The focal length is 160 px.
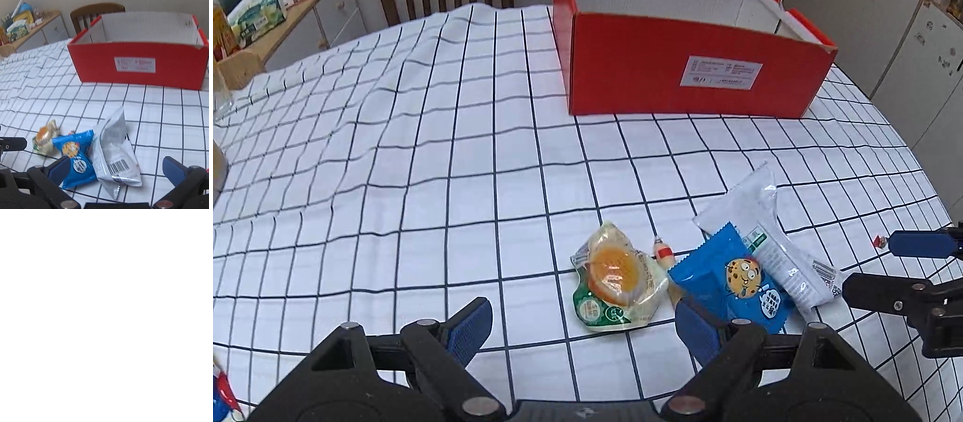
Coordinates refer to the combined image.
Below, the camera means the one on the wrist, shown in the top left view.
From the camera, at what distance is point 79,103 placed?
1.143 ft

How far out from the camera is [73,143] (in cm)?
22.7

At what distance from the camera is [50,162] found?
0.262 metres

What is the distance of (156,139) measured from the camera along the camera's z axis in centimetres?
24.8

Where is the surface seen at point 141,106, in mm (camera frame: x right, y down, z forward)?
(71, 3, 303)

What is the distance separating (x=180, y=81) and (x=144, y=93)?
80mm

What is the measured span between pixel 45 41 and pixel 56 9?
368mm

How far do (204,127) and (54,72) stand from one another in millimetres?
420

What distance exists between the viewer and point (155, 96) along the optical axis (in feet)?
1.031

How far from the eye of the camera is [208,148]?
21.1cm

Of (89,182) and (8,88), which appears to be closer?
(89,182)

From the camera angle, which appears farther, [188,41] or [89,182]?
[188,41]

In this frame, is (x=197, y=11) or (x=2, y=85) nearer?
(x=2, y=85)

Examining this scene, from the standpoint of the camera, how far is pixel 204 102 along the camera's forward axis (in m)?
0.275

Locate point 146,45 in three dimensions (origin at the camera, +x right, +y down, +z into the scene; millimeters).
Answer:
(71, -105, 263)

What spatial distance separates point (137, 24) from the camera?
1.421 feet

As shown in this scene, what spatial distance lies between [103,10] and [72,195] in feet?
3.735
